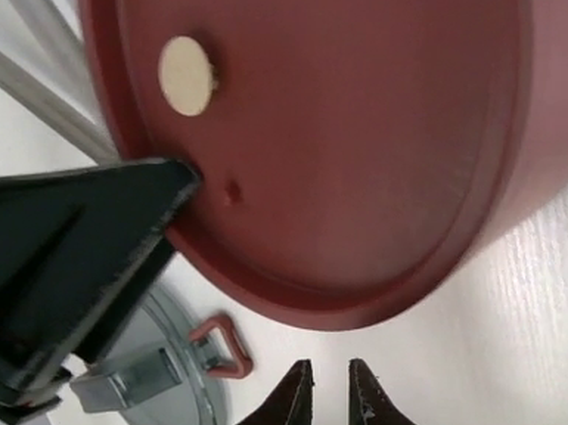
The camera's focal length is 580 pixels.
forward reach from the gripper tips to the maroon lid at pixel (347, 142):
3.7 centimetres
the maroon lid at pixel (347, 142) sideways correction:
0.5 centimetres to the right
